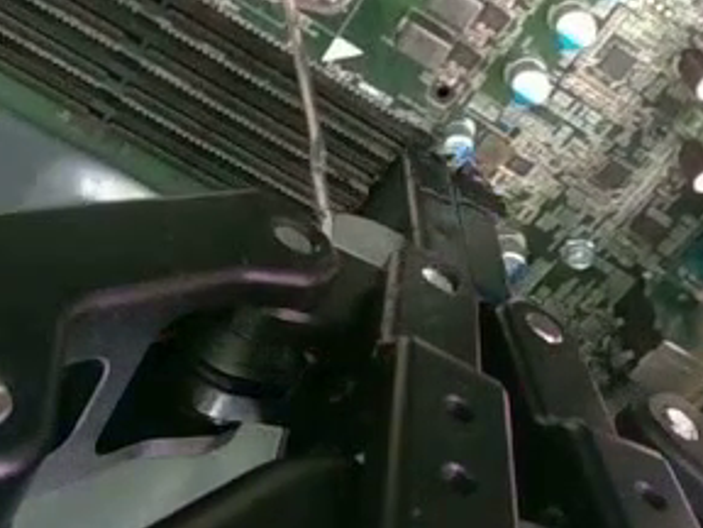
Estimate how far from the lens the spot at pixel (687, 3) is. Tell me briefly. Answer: The spot at pixel (687, 3) has a depth from the camera of 195 mm.
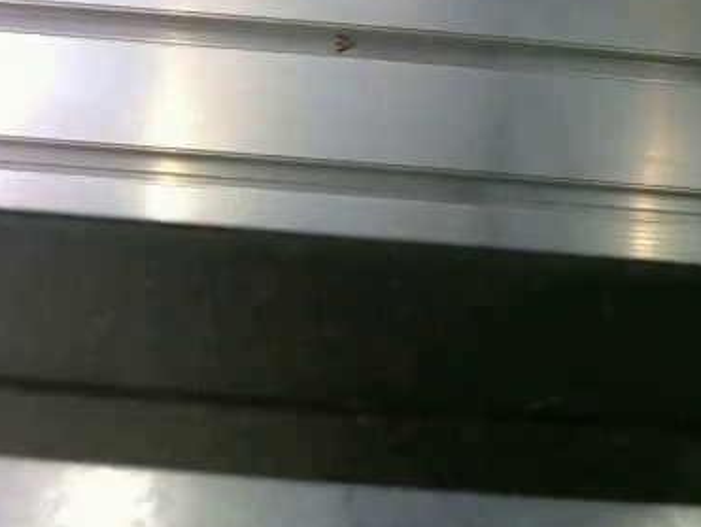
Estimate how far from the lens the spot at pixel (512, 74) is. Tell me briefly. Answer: The spot at pixel (512, 74) has a depth from the camera of 216 mm.
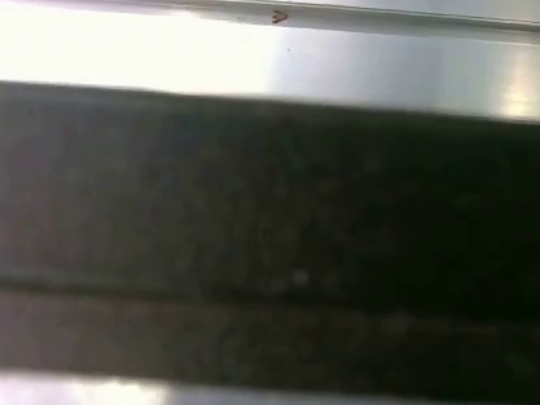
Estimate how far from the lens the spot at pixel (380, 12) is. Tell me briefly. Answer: The spot at pixel (380, 12) has a depth from the camera of 195 mm.
